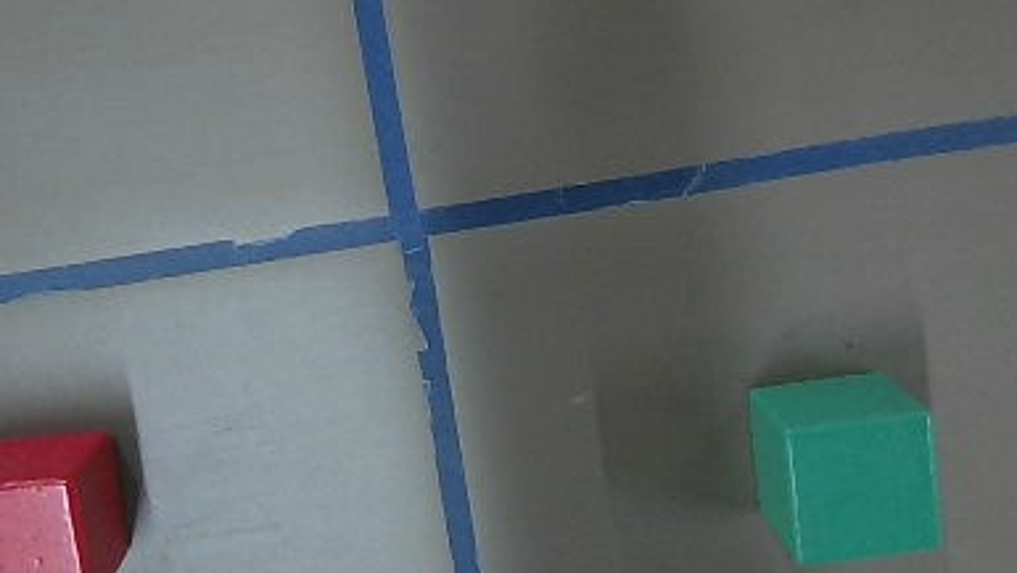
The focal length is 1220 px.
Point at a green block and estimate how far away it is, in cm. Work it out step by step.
Location: (841, 447)
Opposite edges: (834, 378), (857, 558)
Size in the image = √((857 - 834)² + (558 - 378)²) = 181 px
Real size ≈ 6.3 cm
Depth = focal length × real size / size in the image = 1220 × 6.3 / 181 = 42.5 cm
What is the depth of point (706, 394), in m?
0.45
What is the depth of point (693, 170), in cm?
43.5
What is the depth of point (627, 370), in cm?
44.8
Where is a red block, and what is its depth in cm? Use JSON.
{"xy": [33, 516], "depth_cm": 40.7}
